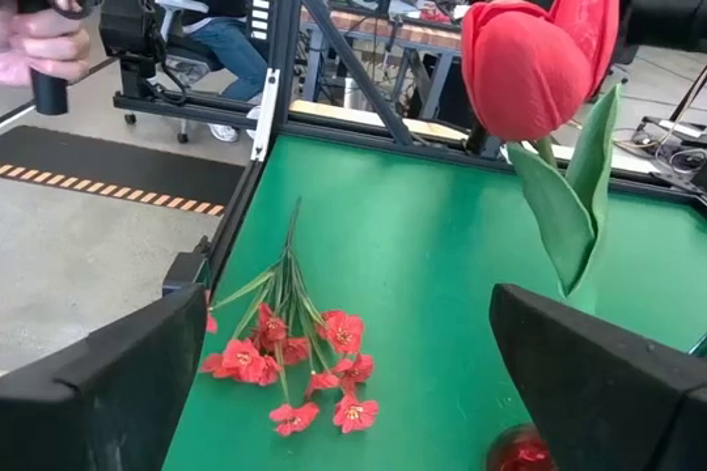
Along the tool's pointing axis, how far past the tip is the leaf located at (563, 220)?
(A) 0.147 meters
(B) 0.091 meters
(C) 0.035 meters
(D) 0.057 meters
D
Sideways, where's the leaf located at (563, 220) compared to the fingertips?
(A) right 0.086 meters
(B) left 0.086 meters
A
